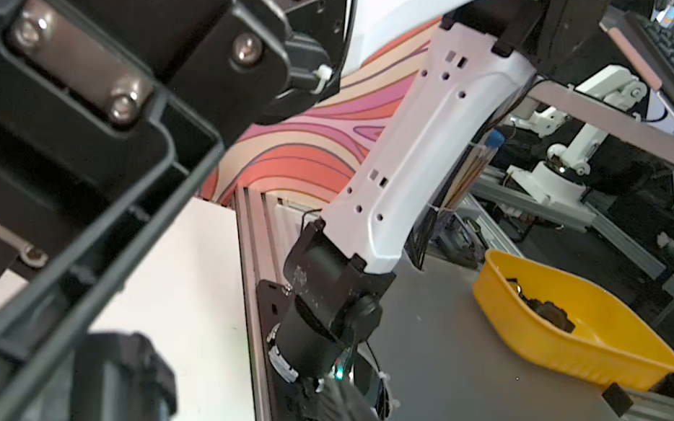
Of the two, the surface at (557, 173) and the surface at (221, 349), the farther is the surface at (557, 173).
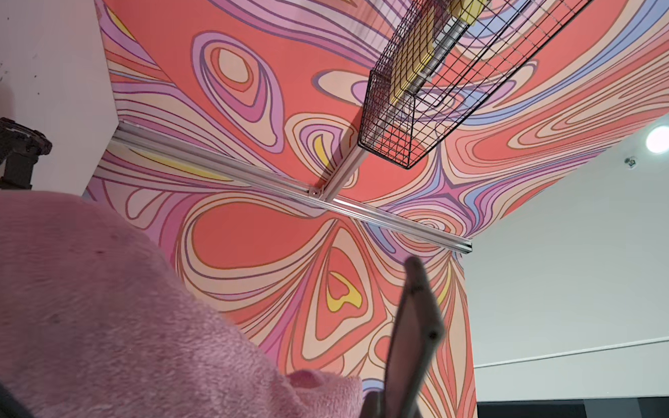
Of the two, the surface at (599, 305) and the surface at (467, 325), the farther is the surface at (599, 305).
